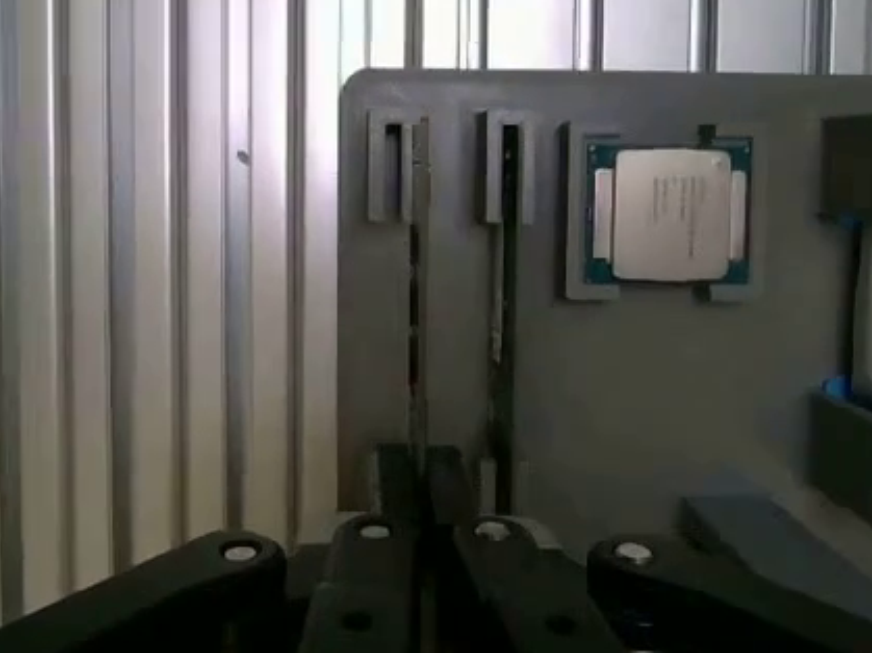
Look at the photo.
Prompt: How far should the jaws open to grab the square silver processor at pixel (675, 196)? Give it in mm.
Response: 38 mm.

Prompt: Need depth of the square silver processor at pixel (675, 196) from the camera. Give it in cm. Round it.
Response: 26 cm.

